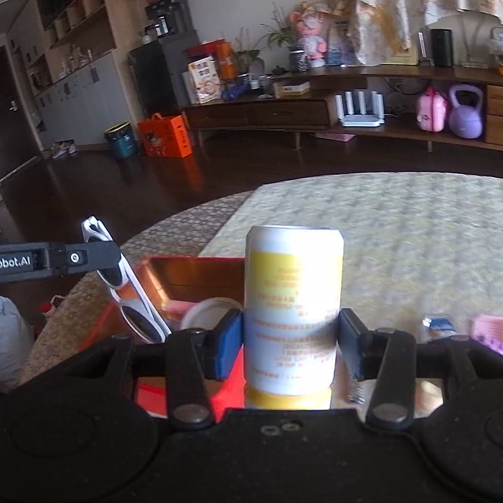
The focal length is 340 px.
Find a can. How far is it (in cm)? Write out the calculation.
Location: (294, 313)
Opposite edges: (244, 316), (338, 319)
Span in pixels = √((338 − 244)² + (319 − 316)²) = 94 px
True span ≈ 3.5 cm
Distance from the camera = focal length × true span ÷ span in pixels = 340 × 3.5 ÷ 94 = 12.7 cm
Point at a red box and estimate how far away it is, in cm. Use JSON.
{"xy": [190, 274], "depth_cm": 41.7}
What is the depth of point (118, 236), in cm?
163.6
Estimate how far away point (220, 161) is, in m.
2.107
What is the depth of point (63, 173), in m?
2.948
